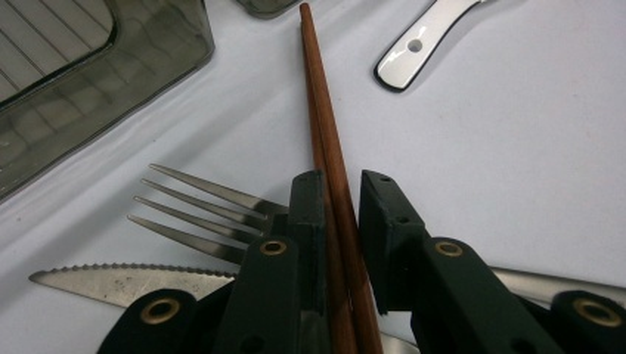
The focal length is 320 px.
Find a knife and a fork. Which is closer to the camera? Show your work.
Knife: pixel (400, 64), depth ≈ 14.0 cm
Fork: pixel (254, 220), depth ≈ 11.4 cm
Compare the depths: 11.4 < 14.0
Closer to the camera: fork
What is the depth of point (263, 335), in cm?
4.6
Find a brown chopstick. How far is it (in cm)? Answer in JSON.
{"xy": [327, 143], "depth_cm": 10.6}
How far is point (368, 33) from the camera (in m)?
0.15
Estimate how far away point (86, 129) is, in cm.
11.5
